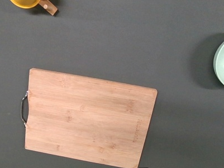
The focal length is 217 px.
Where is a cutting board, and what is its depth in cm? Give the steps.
Pixel: (89, 126)
Endpoints: (28, 108), (147, 130)
Apparent size = √((147 - 28)² + (130 - 108)²) = 121 px
Physical size ≈ 32.6 cm
Depth = focal length · physical size / apparent size = 217 · 32.6 / 121 = 58.5 cm
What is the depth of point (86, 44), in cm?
53.6
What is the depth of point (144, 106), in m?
0.557
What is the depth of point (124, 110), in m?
0.565
